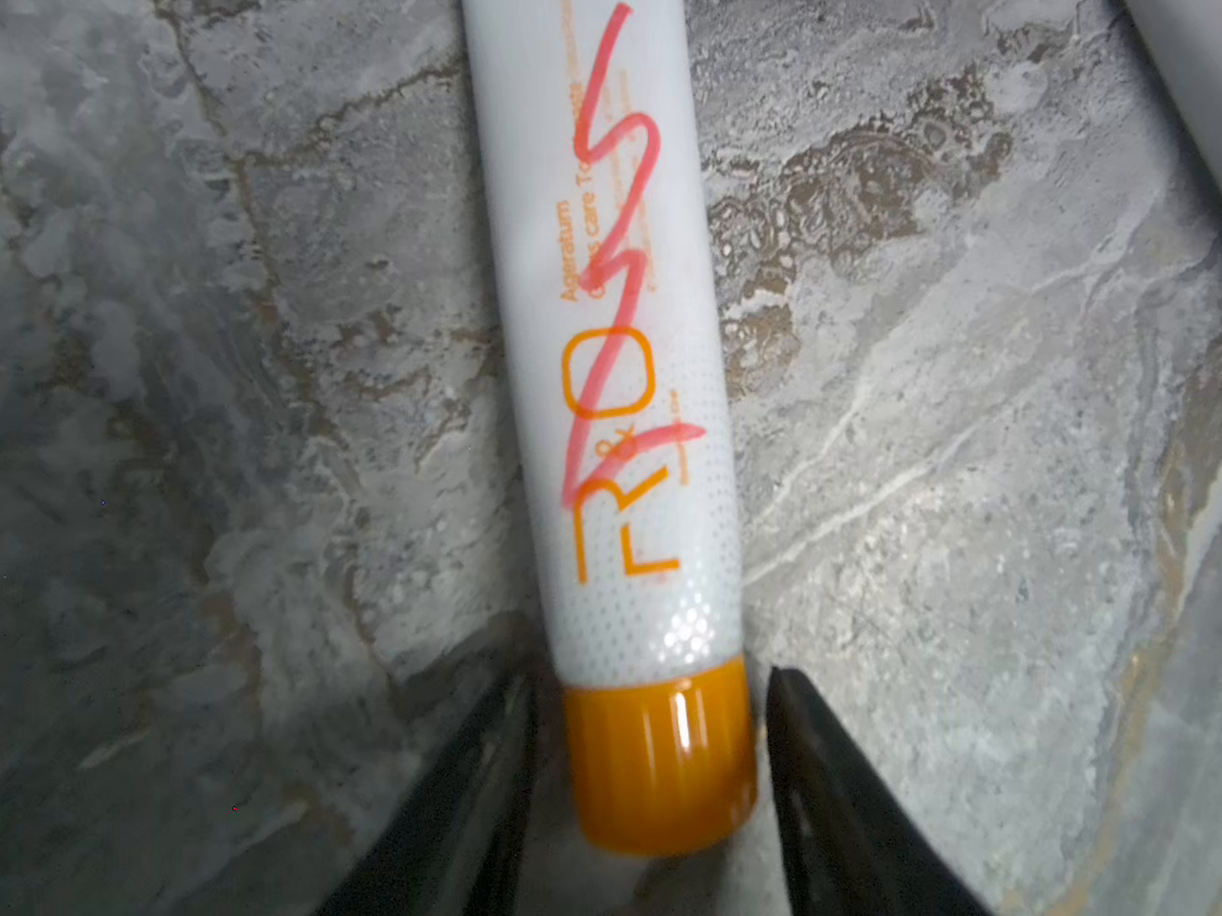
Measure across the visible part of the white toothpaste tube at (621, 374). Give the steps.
Actual size ≈ 3.5 cm
Edge pixels: (511, 386), (722, 364)
Size in the image = sqrt((722 - 511)^2 + (386 - 364)^2) = 212 px
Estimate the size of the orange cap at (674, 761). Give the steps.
Actual size ≈ 2.7 cm
Edge pixels: (572, 778), (753, 748)
Size in the image = sqrt((753 - 572)^2 + (778 - 748)^2) = 183 px
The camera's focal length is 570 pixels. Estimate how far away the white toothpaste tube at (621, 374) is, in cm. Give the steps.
Distance = focal length * actual size / size in the image = 570 * 3.5 / 212 = 9.4 cm
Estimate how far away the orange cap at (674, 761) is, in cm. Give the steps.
Distance = focal length * actual size / size in the image = 570 * 2.7 / 183 = 8.4 cm
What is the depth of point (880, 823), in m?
0.064
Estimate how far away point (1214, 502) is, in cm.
12.0
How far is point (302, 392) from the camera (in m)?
0.104
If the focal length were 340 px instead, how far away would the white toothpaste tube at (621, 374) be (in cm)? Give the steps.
Distance = focal length * actual size / size in the image = 340 * 3.5 / 212 = 5.6 cm
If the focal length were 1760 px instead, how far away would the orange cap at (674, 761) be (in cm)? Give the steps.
Distance = focal length * actual size / size in the image = 1760 * 2.7 / 183 = 26.0 cm
